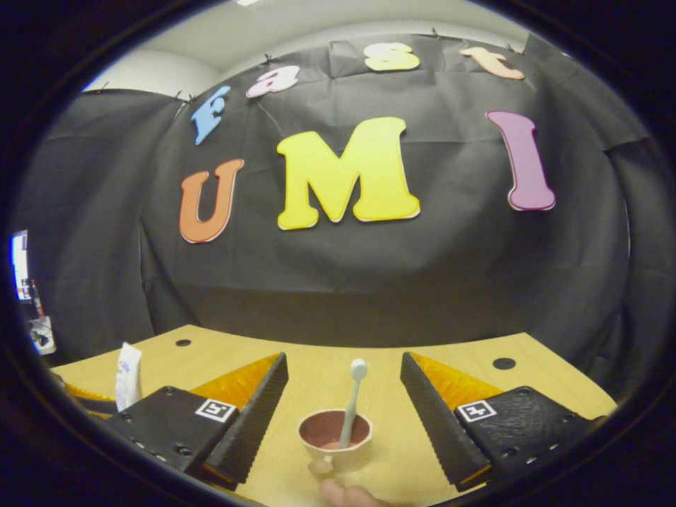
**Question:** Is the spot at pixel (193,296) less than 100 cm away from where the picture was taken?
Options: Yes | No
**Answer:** Yes

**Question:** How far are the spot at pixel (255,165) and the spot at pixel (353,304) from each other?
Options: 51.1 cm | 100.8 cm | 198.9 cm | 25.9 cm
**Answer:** 51.1 cm

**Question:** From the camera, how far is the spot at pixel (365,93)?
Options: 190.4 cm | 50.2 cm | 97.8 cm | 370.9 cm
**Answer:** 50.2 cm

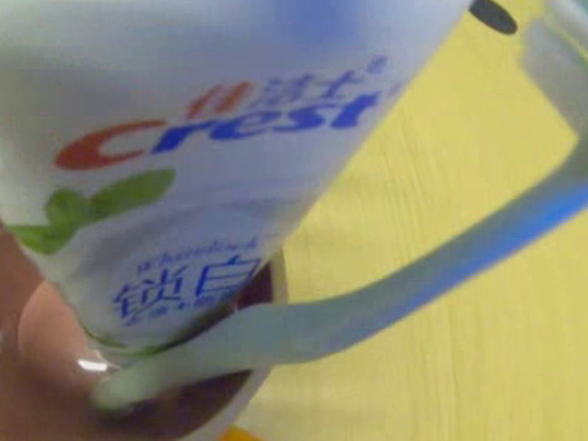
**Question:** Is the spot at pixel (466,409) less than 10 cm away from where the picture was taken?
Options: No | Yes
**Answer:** No

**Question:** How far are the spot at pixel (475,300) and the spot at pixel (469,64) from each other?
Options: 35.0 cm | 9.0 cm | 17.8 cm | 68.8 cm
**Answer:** 17.8 cm

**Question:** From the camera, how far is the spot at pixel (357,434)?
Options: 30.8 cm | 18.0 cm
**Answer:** 18.0 cm

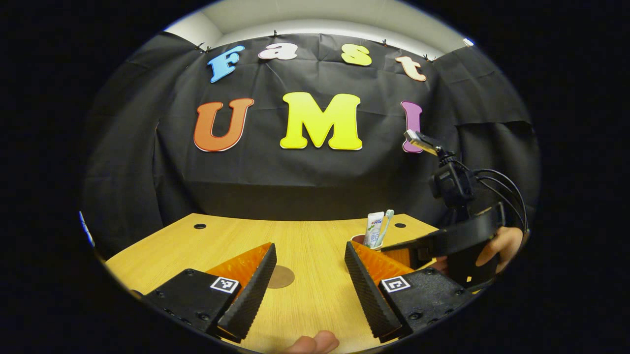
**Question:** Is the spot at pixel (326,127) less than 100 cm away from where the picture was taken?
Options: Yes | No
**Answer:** Yes

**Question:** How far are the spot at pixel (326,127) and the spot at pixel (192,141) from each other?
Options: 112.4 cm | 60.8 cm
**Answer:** 60.8 cm

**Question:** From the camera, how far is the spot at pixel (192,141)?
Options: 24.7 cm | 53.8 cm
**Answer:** 53.8 cm

